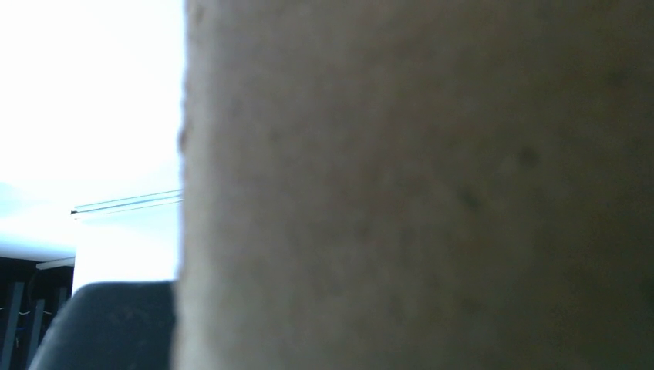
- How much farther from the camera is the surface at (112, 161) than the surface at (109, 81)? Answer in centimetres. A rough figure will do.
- 22 centimetres.
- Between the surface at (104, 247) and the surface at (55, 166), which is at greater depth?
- The surface at (104, 247).
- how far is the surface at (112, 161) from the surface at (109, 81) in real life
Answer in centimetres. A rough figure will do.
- 28 centimetres.
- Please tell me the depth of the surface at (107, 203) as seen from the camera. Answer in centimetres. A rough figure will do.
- 91 centimetres.
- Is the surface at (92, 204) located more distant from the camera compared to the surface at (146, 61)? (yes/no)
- Yes.
